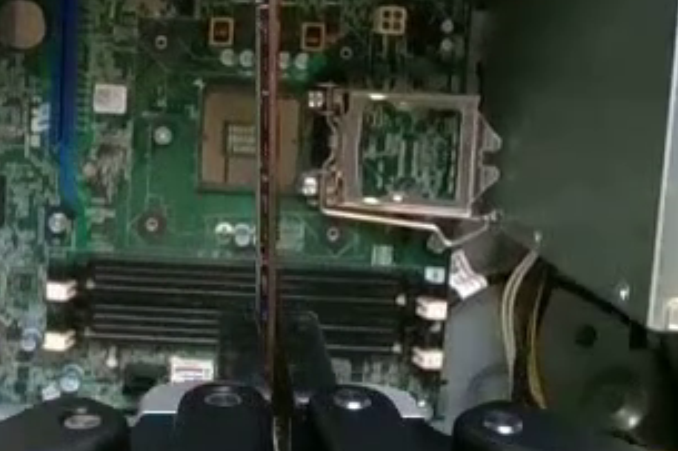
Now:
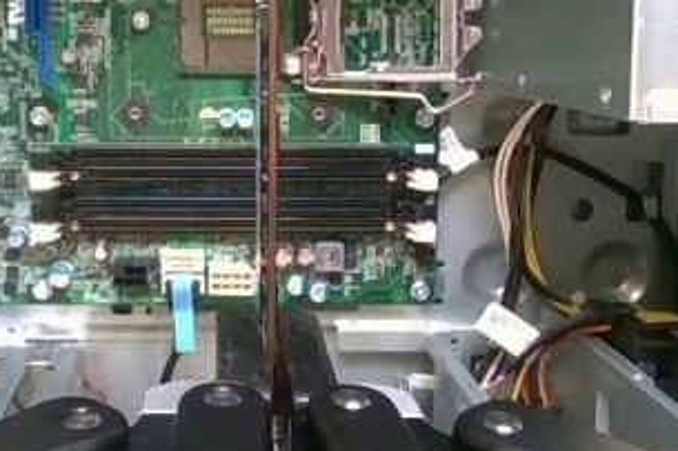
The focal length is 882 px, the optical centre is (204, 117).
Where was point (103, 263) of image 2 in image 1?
[113, 370]
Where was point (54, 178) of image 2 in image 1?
[70, 289]
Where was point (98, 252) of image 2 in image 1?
[109, 359]
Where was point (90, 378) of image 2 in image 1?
out of view
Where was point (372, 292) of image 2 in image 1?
hidden
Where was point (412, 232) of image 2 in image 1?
[419, 357]
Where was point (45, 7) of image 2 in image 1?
[69, 117]
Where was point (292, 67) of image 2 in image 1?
[309, 188]
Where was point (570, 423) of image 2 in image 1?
on the gripper
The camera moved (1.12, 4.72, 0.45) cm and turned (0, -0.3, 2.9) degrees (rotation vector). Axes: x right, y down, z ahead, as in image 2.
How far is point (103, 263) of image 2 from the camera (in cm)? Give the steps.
Match in image 1: (113, 370)
Lens distortion: small
With the camera's turn undone = (113, 370) rotated by (0, 0.3, -2.9) degrees = (131, 374)
Disparity in y = 374 - 263 = 111 px
Pixels from centre = 374 - 117 = 257 px
Depth = (focal length × move down - pixels from centre × move ahead) / disparity = (882 × 4.72 - 257 × 0.45) / 111 = (4163.04 - 115.65) / 111 = 4047.39 / 111 = 36.5 cm
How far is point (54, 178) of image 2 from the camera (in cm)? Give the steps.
Match in image 1: (70, 289)
Lens distortion: small
With the camera's turn undone = (70, 289) rotated by (0, 0.3, -2.9) degrees = (84, 295)
Disparity in y = 295 - 178 = 117 px
Pixels from centre = 295 - 117 = 178 px
Depth = (focal length × move down - pixels from centre × move ahead) / disparity = (882 × 4.72 - 178 × 0.45) / 117 = (4163.04 - 80.1) / 117 = 4082.94 / 117 = 34.9 cm
